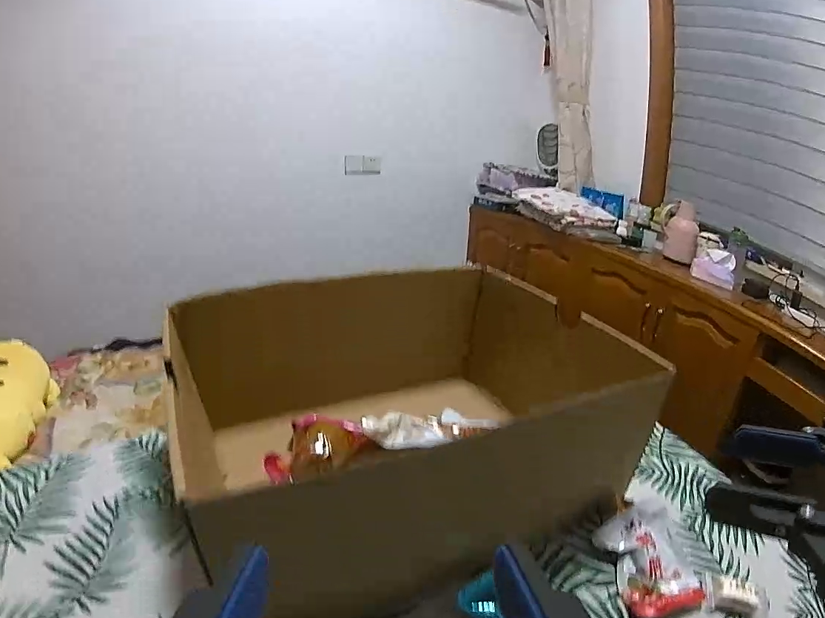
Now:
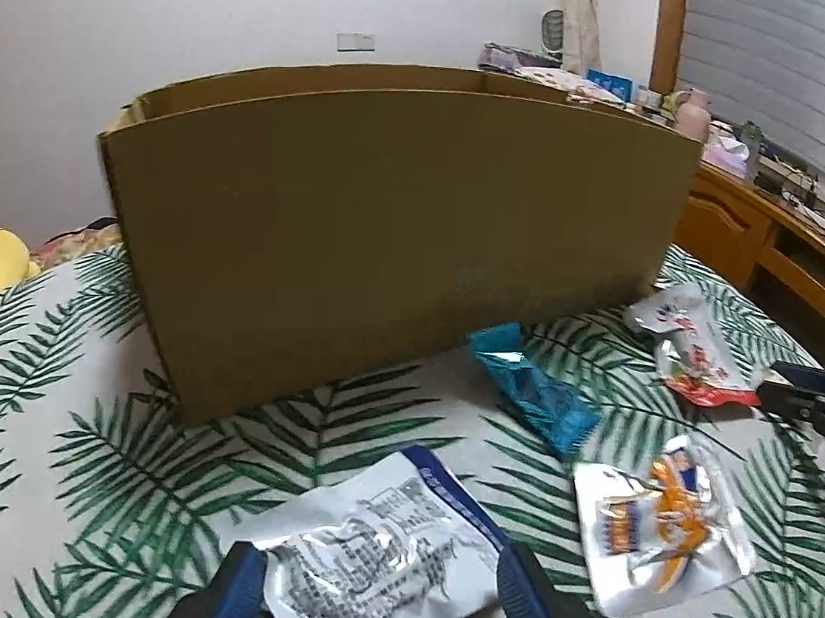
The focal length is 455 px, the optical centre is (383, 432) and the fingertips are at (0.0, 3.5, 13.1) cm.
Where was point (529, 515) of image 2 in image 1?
out of view
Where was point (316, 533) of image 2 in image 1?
out of view
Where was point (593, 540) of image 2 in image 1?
out of view
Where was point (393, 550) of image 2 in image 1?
out of view
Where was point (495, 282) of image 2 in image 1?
[479, 537]
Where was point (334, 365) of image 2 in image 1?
[354, 601]
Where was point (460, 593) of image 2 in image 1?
out of view
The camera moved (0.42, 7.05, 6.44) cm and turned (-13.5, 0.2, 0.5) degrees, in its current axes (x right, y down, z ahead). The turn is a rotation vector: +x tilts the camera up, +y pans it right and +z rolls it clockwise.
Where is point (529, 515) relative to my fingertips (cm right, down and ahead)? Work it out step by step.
Same point in image 1: out of view, so can't triangulate
Depth by eye ≈ 15.8 cm
Right of the camera ≈ 5.3 cm
Down from the camera ≈ 3.0 cm
From the fingertips = (right, down, depth) − fingertips = (5.3, 3.0, 15.8) − (0.0, 3.5, 13.1) = (5.3, -0.5, 2.7) cm
Between the fingers? no
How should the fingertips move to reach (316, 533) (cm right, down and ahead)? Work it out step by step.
Same point in image 1: out of view, so can't triangulate
Depth by eye ≈ 13.8 cm
Right of the camera = (x − centre x) × depth / focal length = (316 − 383) × 13.8 / 455 = -2.0 cm
Down from the camera = (y − centre y) × depth / focal length = (533 − 432) × 13.8 / 455 = 3.1 cm
From the fingertips = (right, down, depth) − fingertips = (-2.0, 3.1, 13.8) − (0.0, 3.5, 13.1) = (-2.0, -0.4, 0.7) cm
Between the fingers? maybe
